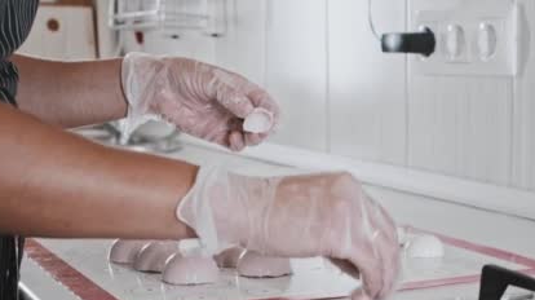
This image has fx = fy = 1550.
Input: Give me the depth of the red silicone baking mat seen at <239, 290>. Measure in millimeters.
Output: Approximately 1534 mm.
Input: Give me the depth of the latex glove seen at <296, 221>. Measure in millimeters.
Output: Approximately 1275 mm.
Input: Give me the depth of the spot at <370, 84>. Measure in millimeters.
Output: Approximately 2283 mm.
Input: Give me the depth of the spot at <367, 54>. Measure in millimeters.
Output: Approximately 2282 mm.
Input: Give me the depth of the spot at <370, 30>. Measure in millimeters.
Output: Approximately 2257 mm.
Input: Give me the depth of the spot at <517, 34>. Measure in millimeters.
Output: Approximately 1896 mm.
